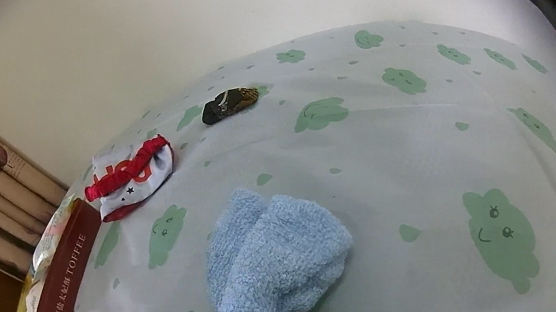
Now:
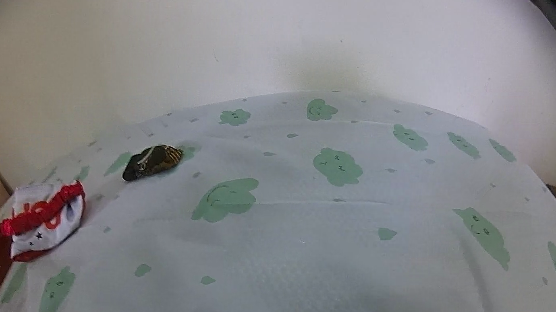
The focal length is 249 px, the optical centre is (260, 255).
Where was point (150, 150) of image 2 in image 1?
[225, 94]
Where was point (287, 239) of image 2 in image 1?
[389, 134]
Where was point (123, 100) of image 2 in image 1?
[168, 66]
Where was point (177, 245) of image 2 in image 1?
[292, 154]
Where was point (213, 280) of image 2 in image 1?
[339, 171]
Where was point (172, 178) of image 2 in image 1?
[257, 110]
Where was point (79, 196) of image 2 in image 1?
[166, 146]
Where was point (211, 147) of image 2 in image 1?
[283, 82]
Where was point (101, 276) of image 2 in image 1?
[218, 198]
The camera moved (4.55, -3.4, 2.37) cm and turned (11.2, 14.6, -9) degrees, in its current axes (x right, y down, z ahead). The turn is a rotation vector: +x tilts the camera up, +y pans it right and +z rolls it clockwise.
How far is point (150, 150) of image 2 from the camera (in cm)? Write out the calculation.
Match in image 1: (225, 94)
Lens distortion: too large to triangulate
Estimated depth ≈ 25.7 cm
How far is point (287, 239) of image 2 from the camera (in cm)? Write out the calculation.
Match in image 1: (389, 134)
Lens distortion: too large to triangulate
Estimated depth ≈ 15.9 cm
